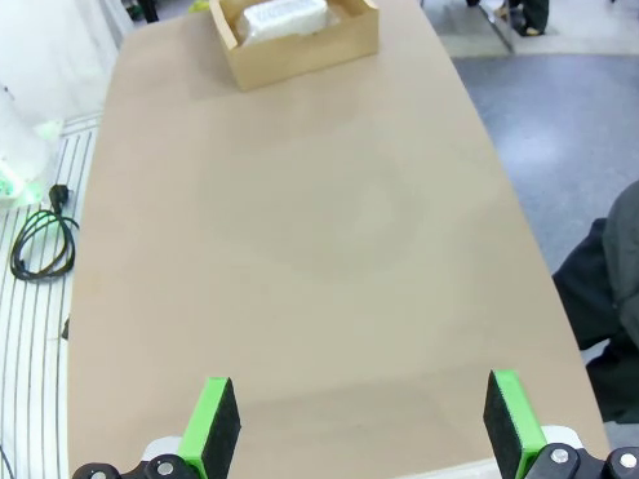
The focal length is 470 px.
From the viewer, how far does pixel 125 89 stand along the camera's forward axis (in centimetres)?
76.7

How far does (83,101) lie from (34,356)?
1673 mm

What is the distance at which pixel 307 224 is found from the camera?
1.909 ft

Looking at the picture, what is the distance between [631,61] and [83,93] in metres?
2.885

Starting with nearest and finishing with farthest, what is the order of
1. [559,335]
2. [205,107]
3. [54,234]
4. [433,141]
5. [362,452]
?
[362,452] → [559,335] → [433,141] → [205,107] → [54,234]

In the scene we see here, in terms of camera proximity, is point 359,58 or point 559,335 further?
point 359,58

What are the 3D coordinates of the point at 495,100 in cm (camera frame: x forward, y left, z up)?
(197.0, -78.7, 63.9)

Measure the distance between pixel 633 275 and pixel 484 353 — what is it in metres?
0.293

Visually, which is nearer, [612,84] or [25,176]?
[25,176]

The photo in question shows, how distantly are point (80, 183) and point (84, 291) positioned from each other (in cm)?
36.2

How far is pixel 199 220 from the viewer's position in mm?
600

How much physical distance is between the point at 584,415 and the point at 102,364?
548 millimetres

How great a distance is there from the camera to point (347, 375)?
478 mm

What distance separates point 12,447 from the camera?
1.914 ft

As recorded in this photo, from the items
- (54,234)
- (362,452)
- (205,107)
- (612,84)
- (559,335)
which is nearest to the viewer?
(362,452)

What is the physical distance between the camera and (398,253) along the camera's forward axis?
54.8cm

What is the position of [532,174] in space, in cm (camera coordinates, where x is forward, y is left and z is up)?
(174.2, -84.9, 26.4)

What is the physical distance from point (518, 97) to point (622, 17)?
1388 mm

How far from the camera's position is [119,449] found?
1.484 feet

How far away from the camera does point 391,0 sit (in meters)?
0.848

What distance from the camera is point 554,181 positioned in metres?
1.718

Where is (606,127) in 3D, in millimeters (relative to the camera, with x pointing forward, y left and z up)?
(1857, -1318, 534)

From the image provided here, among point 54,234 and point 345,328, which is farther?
point 54,234
